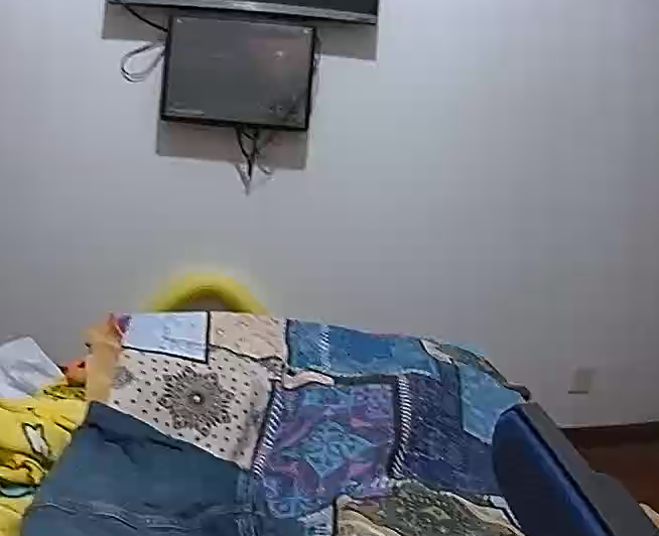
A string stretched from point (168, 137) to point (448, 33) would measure 0.85 m.
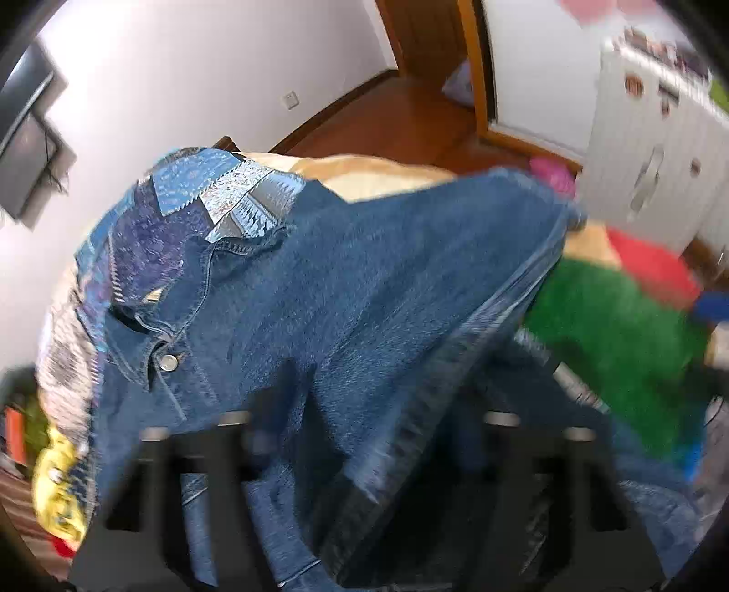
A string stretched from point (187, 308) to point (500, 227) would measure 0.28 m.
